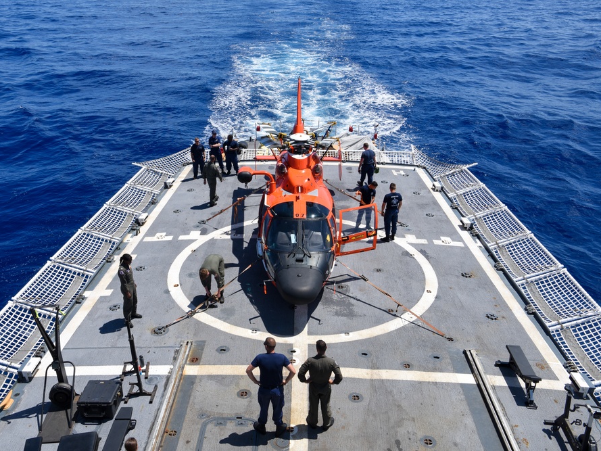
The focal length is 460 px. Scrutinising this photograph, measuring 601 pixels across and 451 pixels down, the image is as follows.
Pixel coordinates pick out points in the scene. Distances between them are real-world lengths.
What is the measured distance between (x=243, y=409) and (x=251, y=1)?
79927 mm

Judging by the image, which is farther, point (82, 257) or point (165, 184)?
point (165, 184)

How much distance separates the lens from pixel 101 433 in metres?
9.13

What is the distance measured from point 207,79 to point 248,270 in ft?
123

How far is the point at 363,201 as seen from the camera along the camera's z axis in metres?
18.0

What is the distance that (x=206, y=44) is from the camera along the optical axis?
58091mm

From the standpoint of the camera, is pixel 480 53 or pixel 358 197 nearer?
pixel 358 197

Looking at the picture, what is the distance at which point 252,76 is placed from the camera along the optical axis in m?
46.1

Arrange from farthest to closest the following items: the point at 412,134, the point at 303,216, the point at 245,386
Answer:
the point at 412,134 > the point at 303,216 > the point at 245,386

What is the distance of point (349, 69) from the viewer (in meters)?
47.8

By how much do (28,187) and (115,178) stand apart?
5.27m

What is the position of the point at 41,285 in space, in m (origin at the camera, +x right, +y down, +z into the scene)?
(-7.45, 1.73, 13.22)

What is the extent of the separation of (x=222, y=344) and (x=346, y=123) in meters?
27.1

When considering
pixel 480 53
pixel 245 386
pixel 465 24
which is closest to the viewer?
pixel 245 386

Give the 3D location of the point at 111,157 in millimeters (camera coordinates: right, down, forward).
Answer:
(-14171, -5114, 34357)

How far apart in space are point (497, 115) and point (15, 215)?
38290 millimetres

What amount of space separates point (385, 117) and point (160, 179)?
23.9 meters

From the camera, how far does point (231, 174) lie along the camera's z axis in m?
21.9

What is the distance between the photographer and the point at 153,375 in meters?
10.6

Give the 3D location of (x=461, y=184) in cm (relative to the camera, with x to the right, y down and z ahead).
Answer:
(721, -185, 2045)

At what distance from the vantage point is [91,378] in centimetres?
1054

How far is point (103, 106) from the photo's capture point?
142 feet

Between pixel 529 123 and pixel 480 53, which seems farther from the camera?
pixel 480 53
